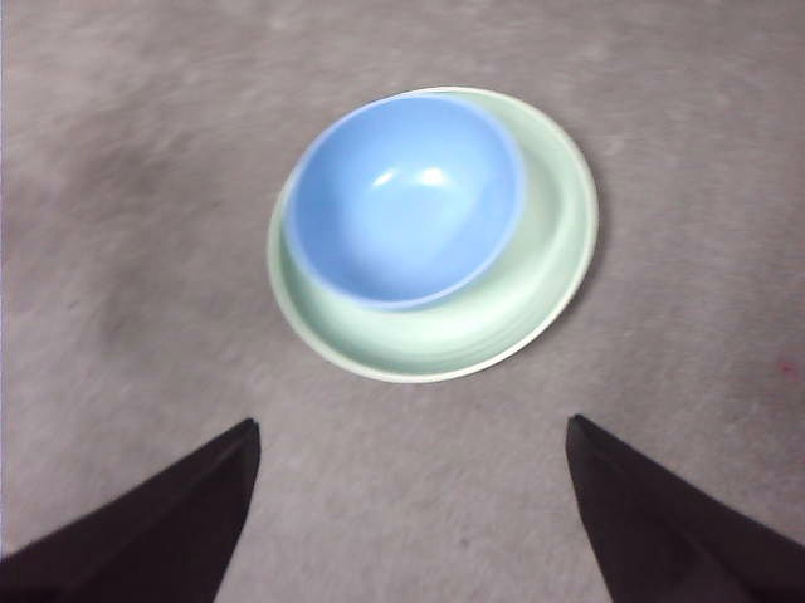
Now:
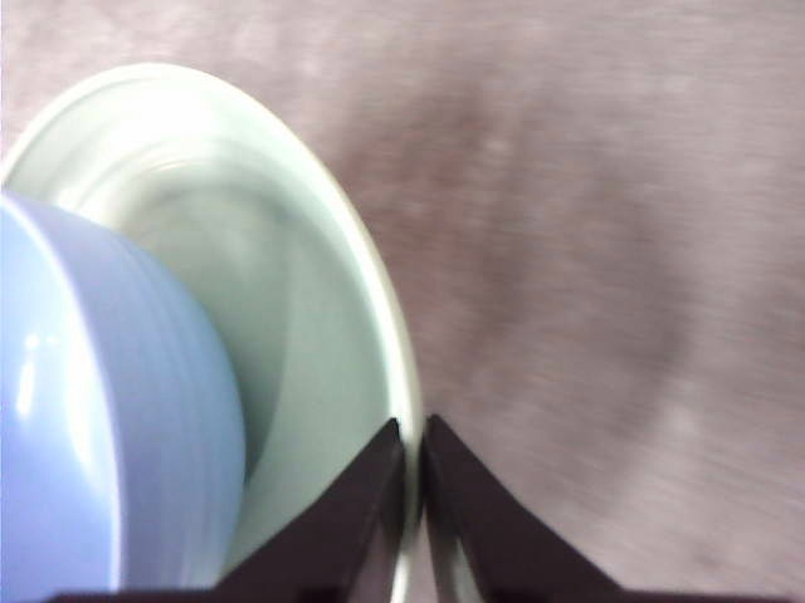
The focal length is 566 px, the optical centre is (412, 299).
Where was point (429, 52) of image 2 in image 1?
[351, 29]
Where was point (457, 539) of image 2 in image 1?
on the gripper
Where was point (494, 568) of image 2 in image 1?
on the gripper
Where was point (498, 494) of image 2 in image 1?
on the gripper
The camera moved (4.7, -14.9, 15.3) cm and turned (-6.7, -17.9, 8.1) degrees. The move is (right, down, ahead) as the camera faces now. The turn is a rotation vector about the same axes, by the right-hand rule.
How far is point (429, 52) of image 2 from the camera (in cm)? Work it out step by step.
Same point in image 1: (351, 29)
Lens distortion: small
Corrected for the turn = (351, 29) rotated by (6.7, 17.9, -8.1) degrees = (485, -60)
Shift in y = -60 - 52 = -112 px
Pixels from centre = -60 - 299 = -359 px
Depth = (focal length * move down - pixels from centre * move ahead) / shift = (566 * (-14.9) - (-359) * 15.3) / (-112) = (-8433.4 - (-5492.7)) / (-112) = -2940.7 / (-112) = 26.3 cm
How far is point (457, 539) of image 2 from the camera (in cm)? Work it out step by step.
Same point in image 1: it moves with the camera, so can't triangulate
Depth by eye: about 8.2 cm
